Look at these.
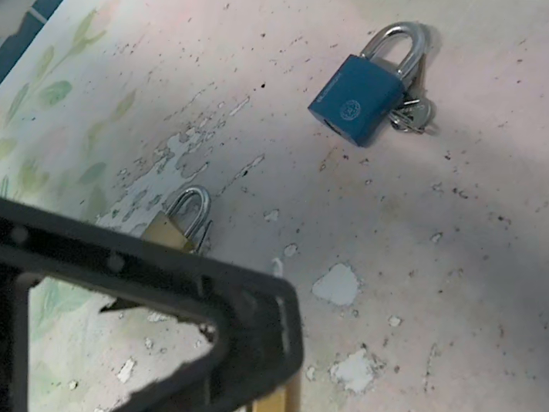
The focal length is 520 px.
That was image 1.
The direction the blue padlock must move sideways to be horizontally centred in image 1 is left.
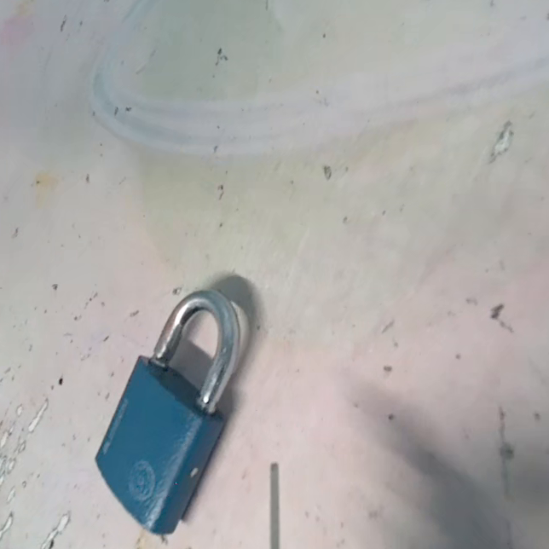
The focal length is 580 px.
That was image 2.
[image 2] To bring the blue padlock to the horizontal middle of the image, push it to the right.
